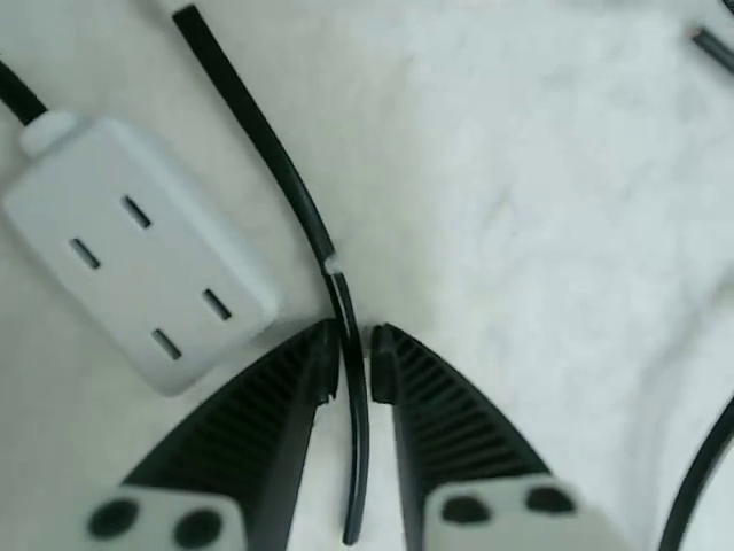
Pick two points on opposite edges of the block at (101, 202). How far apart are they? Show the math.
Actual span ≈ 6.8 cm
Opposite edges: (31, 120), (231, 353)
Apparent span = √((231 - 31)² + (353 - 120)²) = 307 px
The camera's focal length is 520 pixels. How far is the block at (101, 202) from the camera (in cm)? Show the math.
Distance from the camera = focal length × actual span / apparent span = 520 × 6.8 / 307 = 11.5 cm
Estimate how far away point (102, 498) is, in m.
0.076
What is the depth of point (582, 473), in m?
0.146
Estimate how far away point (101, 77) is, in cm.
11.9
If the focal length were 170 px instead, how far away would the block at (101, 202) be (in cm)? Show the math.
Distance from the camera = focal length × actual span / apparent span = 170 × 6.8 / 307 = 3.8 cm
